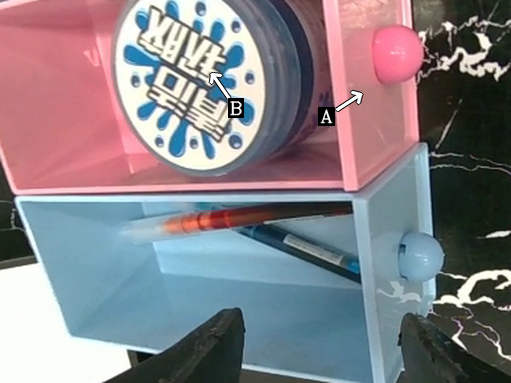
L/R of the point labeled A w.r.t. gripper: Right.
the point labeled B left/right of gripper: Left.
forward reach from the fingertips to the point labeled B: 7 centimetres.
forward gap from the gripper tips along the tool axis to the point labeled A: 6 centimetres.
